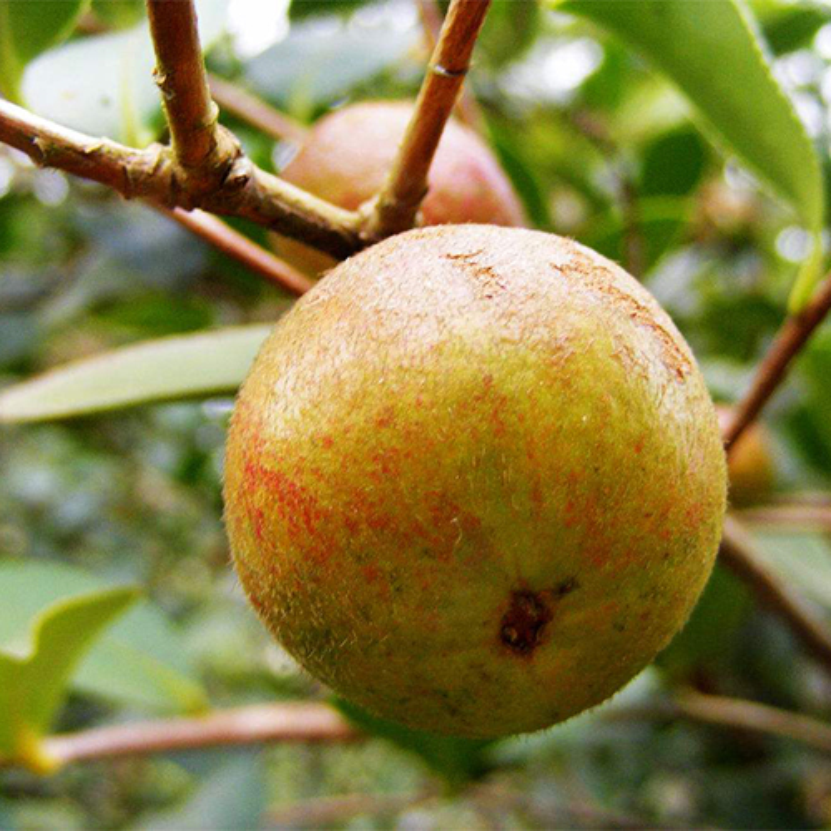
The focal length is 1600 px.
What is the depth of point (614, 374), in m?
0.109
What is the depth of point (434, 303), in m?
0.110
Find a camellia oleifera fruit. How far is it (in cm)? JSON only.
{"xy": [476, 481], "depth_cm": 10.7}
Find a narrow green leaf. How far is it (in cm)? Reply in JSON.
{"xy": [67, 645], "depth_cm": 16.1}
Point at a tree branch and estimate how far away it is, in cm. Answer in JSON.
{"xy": [203, 733], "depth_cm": 19.6}
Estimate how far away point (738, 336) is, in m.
0.245
